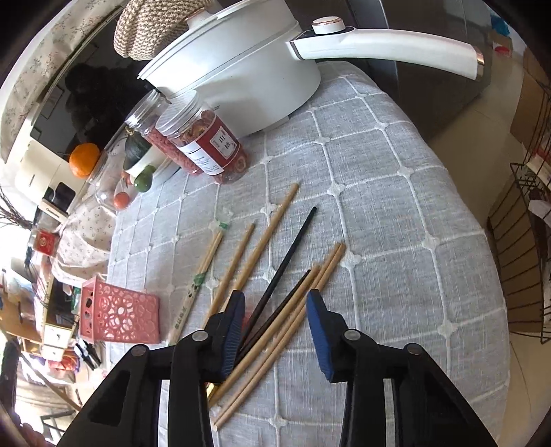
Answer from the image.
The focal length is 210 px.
(1) How far away from the viewer does the spot at pixel (227,214) sit (cm)? No need to be exact.
Solution: 24
(2) Could you check which is nearer to the camera, the spot at pixel (284,101) or the spot at pixel (204,338)?
Solution: spot at pixel (204,338)
(3) camera to the spot at pixel (294,183) distance pls
I need it in cm. No need to be exact.
Solution: 22
